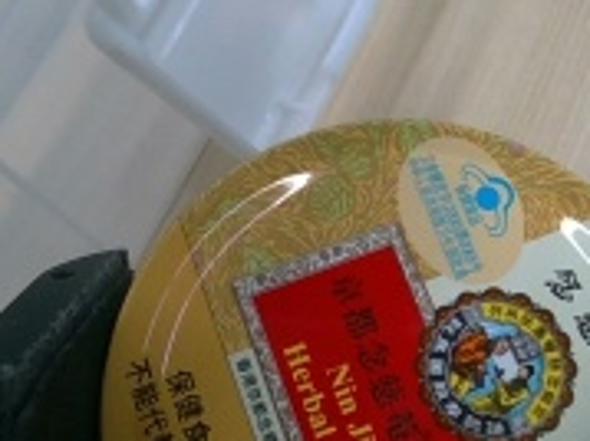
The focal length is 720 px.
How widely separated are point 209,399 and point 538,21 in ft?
0.592

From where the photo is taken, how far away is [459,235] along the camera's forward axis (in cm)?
7.7

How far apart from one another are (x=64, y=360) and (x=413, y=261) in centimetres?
3.8

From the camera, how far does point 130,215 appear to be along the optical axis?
207 millimetres

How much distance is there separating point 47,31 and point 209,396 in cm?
18.5

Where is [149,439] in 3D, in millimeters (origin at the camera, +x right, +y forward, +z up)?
(-15, 75, -23)

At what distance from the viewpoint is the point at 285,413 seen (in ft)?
0.242

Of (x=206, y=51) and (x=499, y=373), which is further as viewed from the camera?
(x=206, y=51)

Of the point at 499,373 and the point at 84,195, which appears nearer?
the point at 499,373

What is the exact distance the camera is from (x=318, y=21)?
0.523 feet

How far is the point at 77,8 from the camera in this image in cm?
23.1

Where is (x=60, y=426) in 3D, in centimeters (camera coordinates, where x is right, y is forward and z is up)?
(-2.4, 7.2, -2.1)

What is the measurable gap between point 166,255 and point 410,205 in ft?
0.090

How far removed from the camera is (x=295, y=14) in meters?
0.157

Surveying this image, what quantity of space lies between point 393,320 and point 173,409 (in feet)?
0.083

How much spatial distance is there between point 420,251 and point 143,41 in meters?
0.073

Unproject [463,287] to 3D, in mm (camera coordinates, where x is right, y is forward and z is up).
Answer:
(18, 76, -7)

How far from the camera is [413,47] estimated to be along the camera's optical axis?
21.6cm

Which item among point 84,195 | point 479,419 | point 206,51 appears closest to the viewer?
point 479,419

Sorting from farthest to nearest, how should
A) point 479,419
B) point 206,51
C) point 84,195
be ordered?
point 84,195, point 206,51, point 479,419

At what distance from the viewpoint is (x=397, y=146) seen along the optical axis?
0.080 meters

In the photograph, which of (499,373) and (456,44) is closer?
(499,373)

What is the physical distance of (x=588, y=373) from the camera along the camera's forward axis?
7.3 centimetres
